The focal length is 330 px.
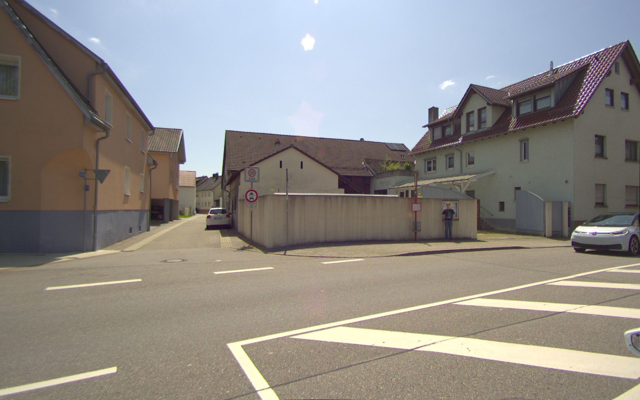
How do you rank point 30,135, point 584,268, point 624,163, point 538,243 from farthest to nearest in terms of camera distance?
point 624,163 → point 538,243 → point 30,135 → point 584,268

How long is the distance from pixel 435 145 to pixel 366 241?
18.7m

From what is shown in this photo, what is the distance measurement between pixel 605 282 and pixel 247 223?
46.6 feet

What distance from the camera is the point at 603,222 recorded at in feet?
40.3

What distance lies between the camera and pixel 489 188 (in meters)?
24.6

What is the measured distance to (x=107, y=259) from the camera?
9506mm

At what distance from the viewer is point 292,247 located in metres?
12.0

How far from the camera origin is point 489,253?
1068 centimetres

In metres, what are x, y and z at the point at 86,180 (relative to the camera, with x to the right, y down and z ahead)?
(-8.99, -0.82, 12.52)

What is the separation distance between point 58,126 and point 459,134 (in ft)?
85.6

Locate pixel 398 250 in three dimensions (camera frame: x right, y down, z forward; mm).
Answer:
(2557, 1553, 10984)

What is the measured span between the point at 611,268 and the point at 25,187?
57.4ft

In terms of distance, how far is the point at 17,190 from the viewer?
11.0 m

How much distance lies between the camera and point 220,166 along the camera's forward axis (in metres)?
42.2

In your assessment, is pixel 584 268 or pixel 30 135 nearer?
pixel 584 268

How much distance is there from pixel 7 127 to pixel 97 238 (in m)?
4.77

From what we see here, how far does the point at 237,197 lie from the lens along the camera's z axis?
20737mm

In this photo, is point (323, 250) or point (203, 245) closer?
point (323, 250)

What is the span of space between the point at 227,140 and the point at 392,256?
29.1m

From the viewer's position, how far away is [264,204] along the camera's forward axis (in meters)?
13.1

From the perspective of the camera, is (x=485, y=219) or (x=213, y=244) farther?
(x=485, y=219)

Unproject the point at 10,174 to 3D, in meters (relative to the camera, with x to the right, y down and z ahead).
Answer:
(-10.39, -0.91, 10.93)

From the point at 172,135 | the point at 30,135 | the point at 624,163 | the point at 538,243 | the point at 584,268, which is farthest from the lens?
the point at 172,135
